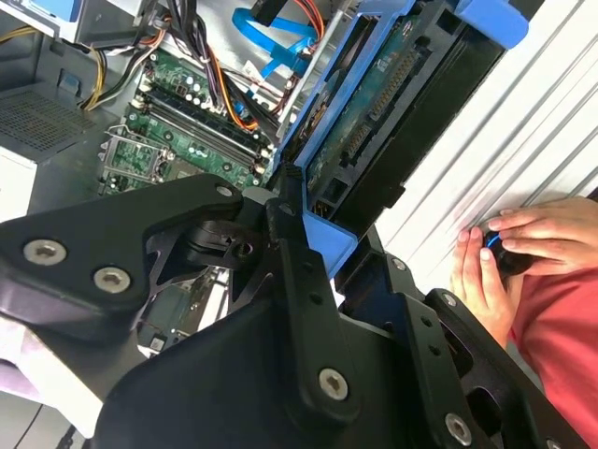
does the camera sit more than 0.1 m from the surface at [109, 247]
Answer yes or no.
No
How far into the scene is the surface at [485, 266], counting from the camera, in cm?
Its depth is about 45 cm.
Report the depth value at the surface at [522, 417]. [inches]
Depth: 3 in.
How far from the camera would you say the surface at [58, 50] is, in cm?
About 39 cm from the camera.
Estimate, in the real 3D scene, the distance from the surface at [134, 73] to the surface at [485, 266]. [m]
approx 0.46 m
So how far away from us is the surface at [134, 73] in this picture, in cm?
Looks like 39 cm.
